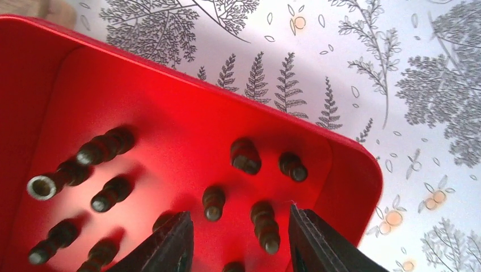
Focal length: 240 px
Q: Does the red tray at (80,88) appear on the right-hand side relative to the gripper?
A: No
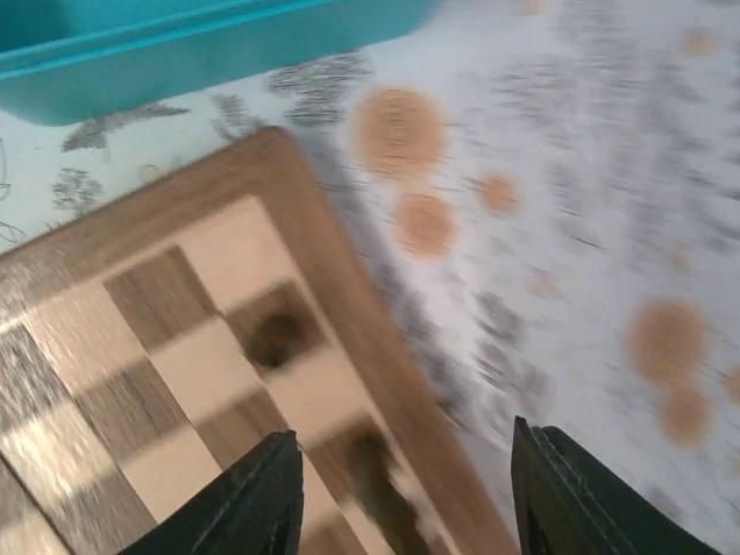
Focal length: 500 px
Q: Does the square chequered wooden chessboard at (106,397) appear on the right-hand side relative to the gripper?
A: No
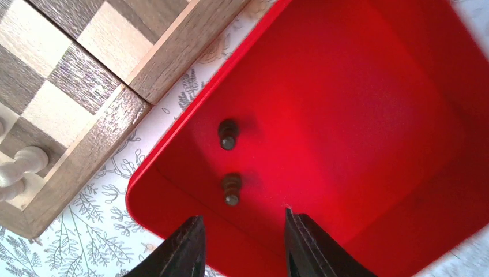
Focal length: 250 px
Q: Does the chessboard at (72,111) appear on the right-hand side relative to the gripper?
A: No
